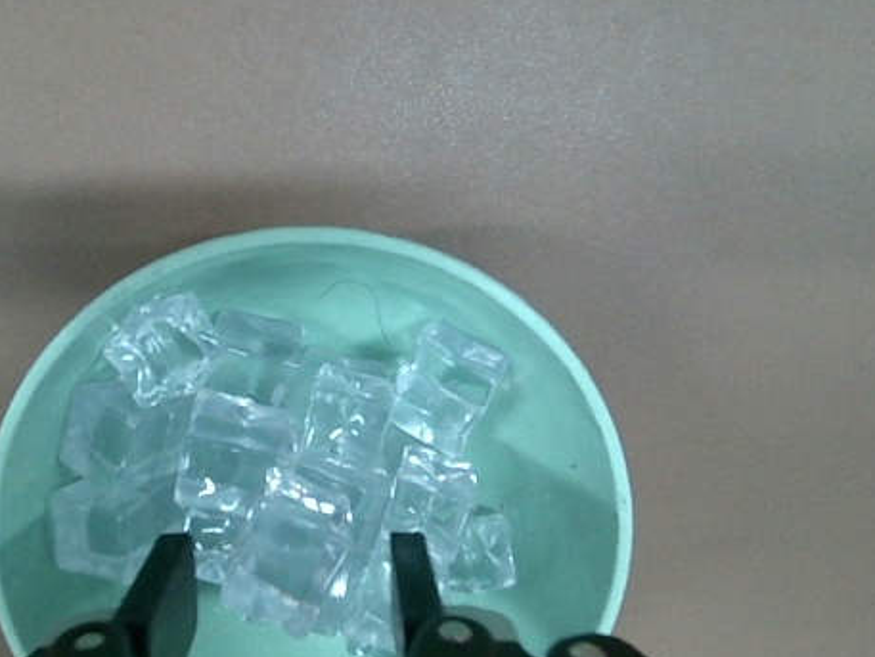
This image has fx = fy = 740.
To grasp the ice cube at 240,437, the gripper must open about 2 centimeters.
Seen from the camera, the ice cube at 240,437 lies at a depth of 18 centimeters.
